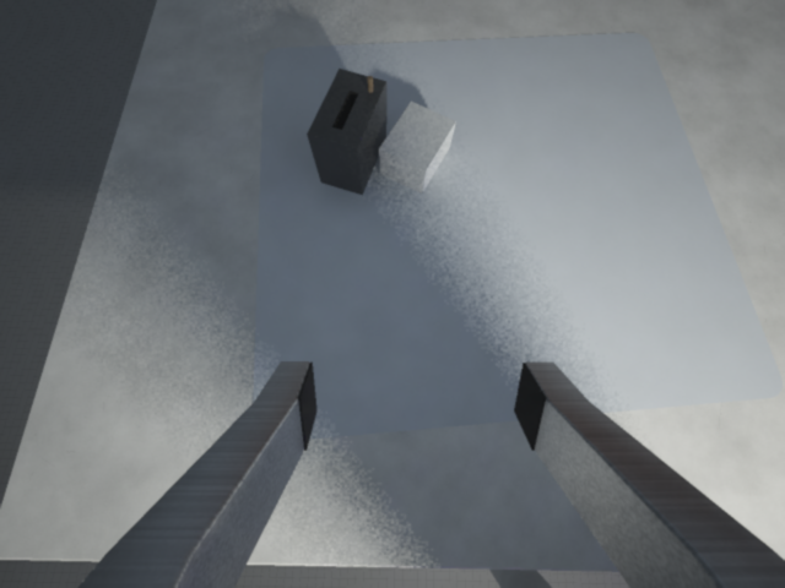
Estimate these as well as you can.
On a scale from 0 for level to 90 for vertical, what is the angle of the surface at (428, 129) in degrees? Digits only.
0
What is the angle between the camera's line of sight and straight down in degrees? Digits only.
17
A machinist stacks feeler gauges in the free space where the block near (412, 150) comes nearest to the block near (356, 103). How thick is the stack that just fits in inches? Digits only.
0.3
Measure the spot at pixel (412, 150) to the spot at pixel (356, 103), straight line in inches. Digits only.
2.6
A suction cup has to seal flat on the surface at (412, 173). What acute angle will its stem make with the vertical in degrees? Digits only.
90
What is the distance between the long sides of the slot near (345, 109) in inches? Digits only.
0.4
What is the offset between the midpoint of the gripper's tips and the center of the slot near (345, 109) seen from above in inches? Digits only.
9.8
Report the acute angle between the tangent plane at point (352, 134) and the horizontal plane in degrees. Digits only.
0
